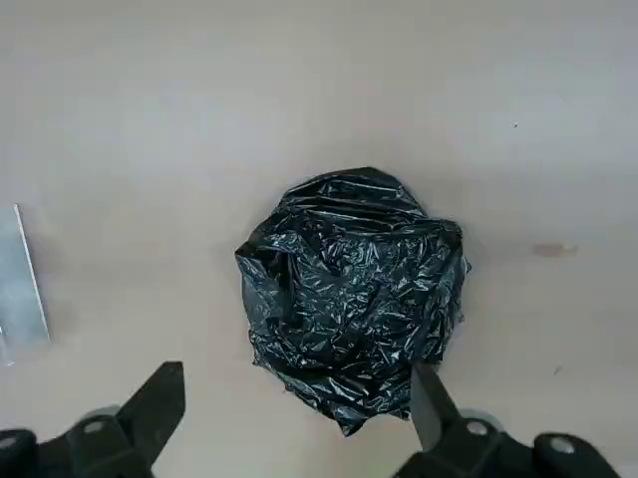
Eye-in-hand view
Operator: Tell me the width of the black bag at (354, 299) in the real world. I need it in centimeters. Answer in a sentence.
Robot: The estimated width of the black bag at (354, 299) is 33.1 centimetres.
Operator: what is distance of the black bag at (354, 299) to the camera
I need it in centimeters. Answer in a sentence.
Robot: The camera sees the black bag at (354, 299) at a depth of 59.9 centimetres.
